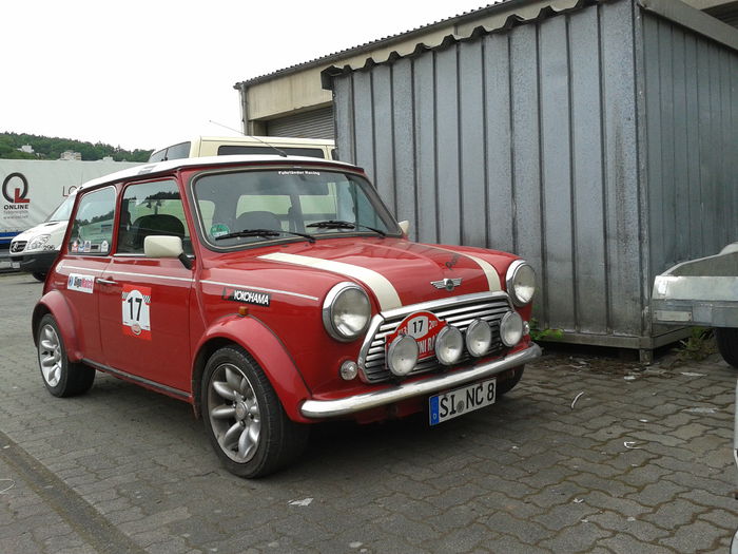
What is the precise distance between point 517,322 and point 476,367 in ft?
1.29

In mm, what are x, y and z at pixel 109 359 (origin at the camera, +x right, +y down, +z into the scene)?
(-1747, 553, 4699)

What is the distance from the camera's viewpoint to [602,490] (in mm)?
3256

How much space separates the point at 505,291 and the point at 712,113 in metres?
3.70

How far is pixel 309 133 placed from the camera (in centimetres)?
1917

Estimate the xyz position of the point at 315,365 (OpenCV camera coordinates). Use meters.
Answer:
(-0.25, 0.41, 3.27)

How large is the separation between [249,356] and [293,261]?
559mm

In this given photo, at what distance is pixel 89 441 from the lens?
14.4 feet

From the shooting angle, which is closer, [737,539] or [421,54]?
[737,539]

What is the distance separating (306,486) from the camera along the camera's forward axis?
347 centimetres

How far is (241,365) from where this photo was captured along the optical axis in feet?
11.4

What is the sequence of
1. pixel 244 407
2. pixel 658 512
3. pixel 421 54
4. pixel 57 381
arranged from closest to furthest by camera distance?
pixel 658 512 → pixel 244 407 → pixel 57 381 → pixel 421 54

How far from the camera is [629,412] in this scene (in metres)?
4.41

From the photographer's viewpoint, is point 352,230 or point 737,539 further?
point 352,230

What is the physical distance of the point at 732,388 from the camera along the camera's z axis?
480cm

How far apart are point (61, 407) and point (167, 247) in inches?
84.4

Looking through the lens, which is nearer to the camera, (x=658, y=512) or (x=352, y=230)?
(x=658, y=512)

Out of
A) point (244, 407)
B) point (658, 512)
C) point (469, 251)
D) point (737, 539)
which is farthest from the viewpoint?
point (469, 251)

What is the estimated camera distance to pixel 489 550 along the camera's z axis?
108 inches

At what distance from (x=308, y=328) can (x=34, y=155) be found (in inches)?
1195

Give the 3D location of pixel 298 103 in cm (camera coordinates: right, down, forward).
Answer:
(-190, -468, 1894)

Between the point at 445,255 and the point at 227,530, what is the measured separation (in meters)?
1.90

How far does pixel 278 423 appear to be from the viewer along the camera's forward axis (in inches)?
133
